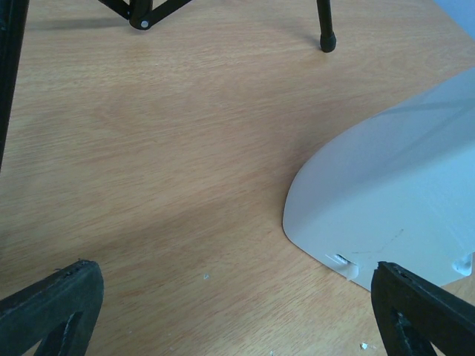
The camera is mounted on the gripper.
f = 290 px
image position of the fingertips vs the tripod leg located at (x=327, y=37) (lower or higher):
lower
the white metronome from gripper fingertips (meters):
0.10
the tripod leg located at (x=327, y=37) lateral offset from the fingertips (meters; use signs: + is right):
0.10
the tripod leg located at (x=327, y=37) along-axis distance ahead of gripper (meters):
0.30
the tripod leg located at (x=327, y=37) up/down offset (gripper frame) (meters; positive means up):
0.07
